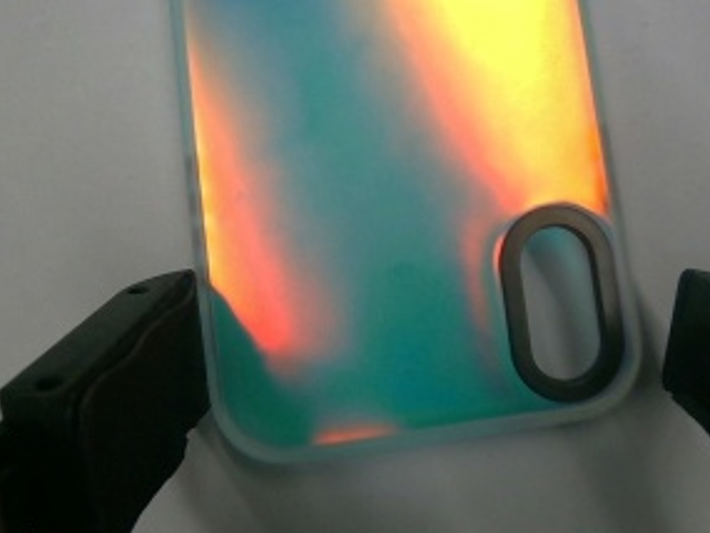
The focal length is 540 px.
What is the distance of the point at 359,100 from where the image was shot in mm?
105

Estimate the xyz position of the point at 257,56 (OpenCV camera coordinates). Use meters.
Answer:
(-0.019, -0.041, 0.107)

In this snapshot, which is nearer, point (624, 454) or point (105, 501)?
point (105, 501)

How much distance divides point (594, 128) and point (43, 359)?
99 mm

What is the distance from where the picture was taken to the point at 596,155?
0.336 feet

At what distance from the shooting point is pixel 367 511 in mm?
99

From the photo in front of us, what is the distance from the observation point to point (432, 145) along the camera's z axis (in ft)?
0.340

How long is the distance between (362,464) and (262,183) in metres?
0.056

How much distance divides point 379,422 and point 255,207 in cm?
4.6

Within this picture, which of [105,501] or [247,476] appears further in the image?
[247,476]

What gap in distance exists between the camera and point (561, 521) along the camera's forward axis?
0.097 metres

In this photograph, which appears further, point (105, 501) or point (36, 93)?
point (36, 93)

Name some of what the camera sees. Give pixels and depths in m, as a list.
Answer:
- iridescent phone case (394, 185): 0.103 m

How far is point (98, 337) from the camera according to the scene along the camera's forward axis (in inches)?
2.72

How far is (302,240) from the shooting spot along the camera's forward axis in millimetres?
103

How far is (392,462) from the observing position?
0.099 meters

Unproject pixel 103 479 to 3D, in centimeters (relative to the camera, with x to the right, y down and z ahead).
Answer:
(-2.8, 2.4, 6.3)

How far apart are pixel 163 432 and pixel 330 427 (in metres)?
0.034
